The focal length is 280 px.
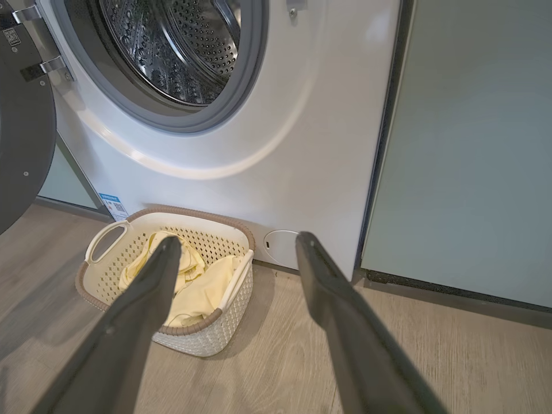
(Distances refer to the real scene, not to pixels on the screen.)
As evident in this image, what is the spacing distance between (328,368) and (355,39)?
0.46 metres

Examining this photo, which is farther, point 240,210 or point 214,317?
point 240,210

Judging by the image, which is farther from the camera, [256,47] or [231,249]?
[231,249]

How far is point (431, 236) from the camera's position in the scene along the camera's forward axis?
0.42 metres

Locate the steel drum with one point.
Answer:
(172,46)

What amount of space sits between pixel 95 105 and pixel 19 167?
0.16 m

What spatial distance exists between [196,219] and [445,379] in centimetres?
49.3

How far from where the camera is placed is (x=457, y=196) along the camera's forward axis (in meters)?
0.37

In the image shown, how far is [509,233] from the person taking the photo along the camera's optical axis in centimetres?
38.2

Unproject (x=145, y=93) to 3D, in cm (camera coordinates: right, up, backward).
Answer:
(-22.7, 19.9, -46.6)

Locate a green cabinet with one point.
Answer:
(494, 160)

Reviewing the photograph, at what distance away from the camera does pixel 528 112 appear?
0.939ft

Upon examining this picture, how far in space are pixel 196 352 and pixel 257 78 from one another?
42.1 cm

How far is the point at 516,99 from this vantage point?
0.925 feet

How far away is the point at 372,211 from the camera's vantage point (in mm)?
420

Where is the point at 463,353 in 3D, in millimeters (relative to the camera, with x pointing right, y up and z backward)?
(302, -238, -486)

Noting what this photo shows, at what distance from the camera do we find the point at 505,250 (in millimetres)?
401

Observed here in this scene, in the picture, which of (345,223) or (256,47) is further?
(345,223)

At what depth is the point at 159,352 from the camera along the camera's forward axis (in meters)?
0.49
